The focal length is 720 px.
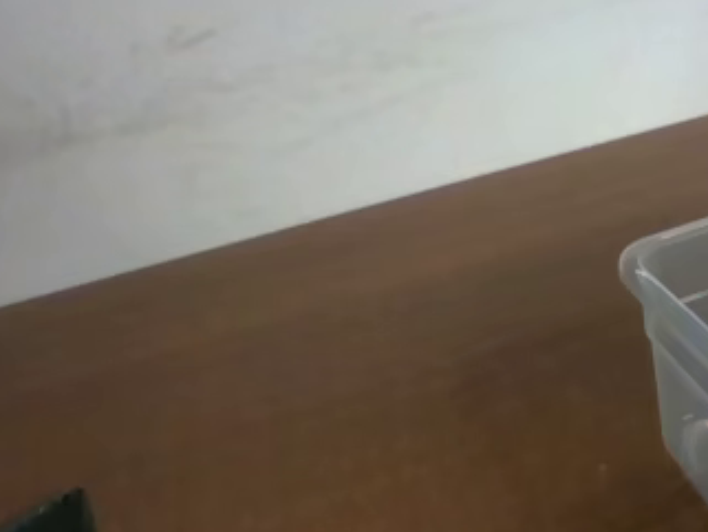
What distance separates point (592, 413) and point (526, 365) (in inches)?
2.17

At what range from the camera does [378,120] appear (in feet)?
1.996

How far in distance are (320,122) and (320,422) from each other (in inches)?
11.49

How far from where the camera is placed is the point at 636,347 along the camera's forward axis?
0.377 meters

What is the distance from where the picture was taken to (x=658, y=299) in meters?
0.251

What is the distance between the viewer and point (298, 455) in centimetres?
37.8

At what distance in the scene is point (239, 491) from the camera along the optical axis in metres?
0.367

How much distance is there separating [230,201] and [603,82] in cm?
34.0

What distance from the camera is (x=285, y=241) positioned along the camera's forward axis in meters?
0.617

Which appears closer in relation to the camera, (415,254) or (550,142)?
(415,254)

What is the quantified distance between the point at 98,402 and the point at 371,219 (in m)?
0.257

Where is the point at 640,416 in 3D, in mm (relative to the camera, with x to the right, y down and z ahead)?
(139, 73, 333)

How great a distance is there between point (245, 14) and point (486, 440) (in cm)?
38.2

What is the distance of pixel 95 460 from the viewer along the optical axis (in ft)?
1.387

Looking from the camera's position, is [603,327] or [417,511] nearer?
[417,511]

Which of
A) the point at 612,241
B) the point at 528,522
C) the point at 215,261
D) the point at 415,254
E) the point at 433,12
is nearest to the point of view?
the point at 528,522

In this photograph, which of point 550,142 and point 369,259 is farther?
point 550,142

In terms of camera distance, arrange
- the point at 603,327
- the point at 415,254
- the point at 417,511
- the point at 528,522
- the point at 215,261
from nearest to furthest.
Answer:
the point at 528,522
the point at 417,511
the point at 603,327
the point at 415,254
the point at 215,261

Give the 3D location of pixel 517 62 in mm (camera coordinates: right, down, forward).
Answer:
(139, -173, 597)

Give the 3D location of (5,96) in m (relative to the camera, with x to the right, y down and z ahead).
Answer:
(-0.258, -0.127, 0.575)

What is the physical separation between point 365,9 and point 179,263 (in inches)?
10.23

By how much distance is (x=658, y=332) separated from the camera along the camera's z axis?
260mm

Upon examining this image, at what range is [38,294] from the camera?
64.8cm
